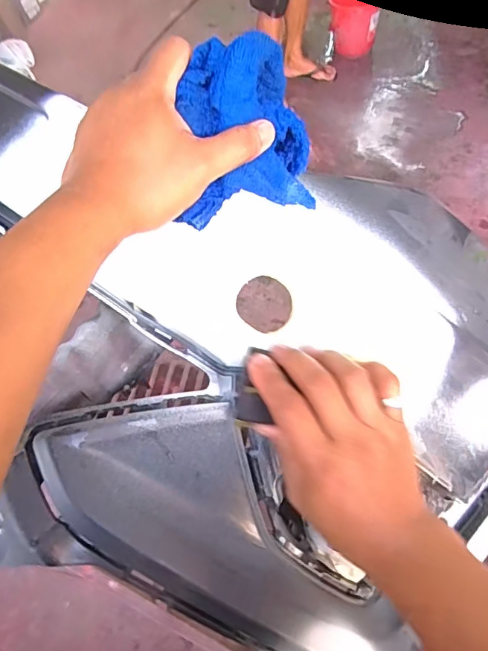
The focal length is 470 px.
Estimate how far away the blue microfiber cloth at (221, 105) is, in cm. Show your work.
Opposite edges: (204, 42), (202, 229)
Real size ~ 13.2 cm
Size in the image = sqrt((204 - 202)**2 + (229 - 42)**2) = 187 px
Distance = focal length * real size / size in the image = 470 * 13.2 / 187 = 33.2 cm
